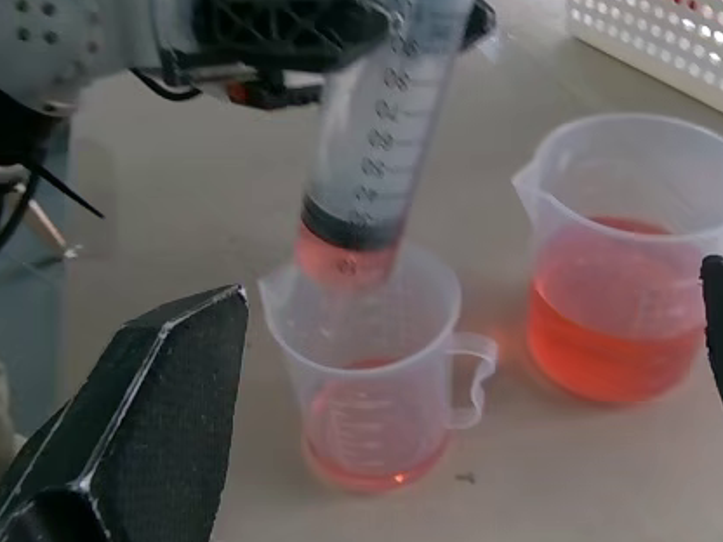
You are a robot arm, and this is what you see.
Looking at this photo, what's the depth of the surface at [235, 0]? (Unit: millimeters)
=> approximately 213 mm
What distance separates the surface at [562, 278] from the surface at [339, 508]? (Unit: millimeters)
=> approximately 139 mm
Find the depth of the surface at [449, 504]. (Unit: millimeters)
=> approximately 292 mm
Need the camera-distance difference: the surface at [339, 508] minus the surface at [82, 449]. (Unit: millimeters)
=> approximately 232 mm
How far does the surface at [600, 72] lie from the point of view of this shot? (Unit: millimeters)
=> approximately 567 mm
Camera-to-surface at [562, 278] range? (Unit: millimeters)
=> approximately 292 mm
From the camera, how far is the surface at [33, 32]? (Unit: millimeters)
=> approximately 295 mm
